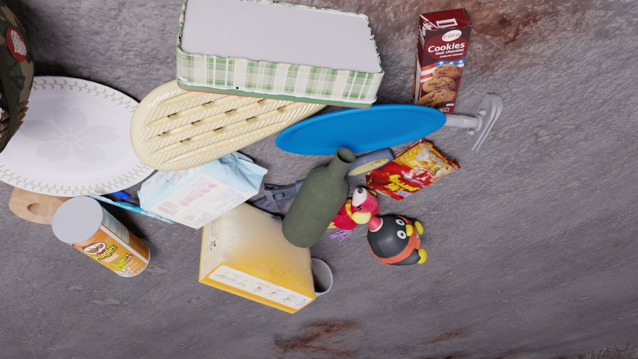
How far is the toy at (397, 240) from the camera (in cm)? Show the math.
Edge pixels: (367, 232), (423, 232)
Actual size across the line of sight ≈ 10.8 cm
Size in the image = 423 - 367 = 56 px
Focal length ≈ 460 px
Depth = focal length * actual size / size in the image = 460 * 10.8 / 56 = 88.7 cm
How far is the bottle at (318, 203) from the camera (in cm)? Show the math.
Edge pixels: (349, 150), (291, 243)
Actual size across the line of sight ≈ 17.4 cm
Size in the image = sqrt((349 - 291)^2 + (243 - 150)^2) = 110 px
Depth = focal length * actual size / size in the image = 460 * 17.4 / 110 = 72.8 cm
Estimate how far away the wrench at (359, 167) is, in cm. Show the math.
Edge pixels: (251, 202), (391, 159)
Actual size across the line of sight ≈ 24.4 cm
Size in the image = sqrt((391 - 251)^2 + (202 - 159)^2) = 146 px
Depth = focal length * actual size / size in the image = 460 * 24.4 / 146 = 76.9 cm
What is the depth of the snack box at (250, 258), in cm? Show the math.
Edge pixels: (201, 237), (312, 274)
Actual size across the line of sight ≈ 20.0 cm
Size in the image = sqrt((312 - 201)^2 + (274 - 237)^2) = 117 px
Depth = focal length * actual size / size in the image = 460 * 20.0 / 117 = 78.6 cm
